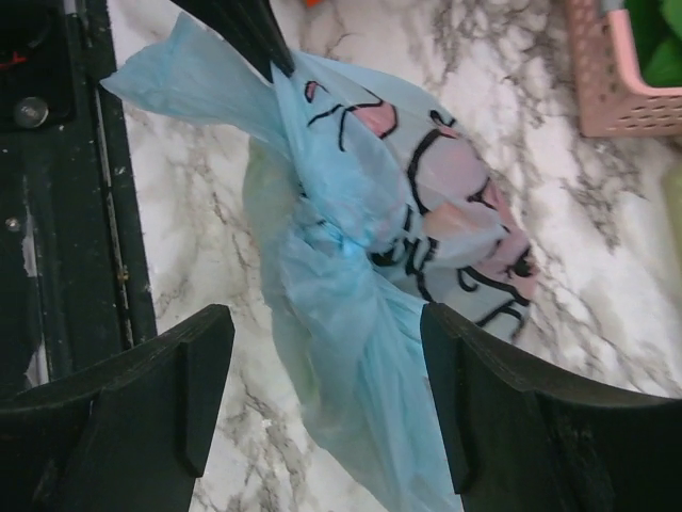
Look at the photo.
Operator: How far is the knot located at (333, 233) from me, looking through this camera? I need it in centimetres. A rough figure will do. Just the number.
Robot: 18
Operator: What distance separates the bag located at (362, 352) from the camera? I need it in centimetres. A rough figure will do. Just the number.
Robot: 17
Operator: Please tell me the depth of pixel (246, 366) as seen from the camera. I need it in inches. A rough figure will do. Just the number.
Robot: 13
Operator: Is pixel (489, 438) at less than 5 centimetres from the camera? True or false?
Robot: False.
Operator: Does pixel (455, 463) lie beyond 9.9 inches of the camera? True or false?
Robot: False.
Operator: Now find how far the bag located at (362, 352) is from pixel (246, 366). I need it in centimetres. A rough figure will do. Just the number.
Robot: 19
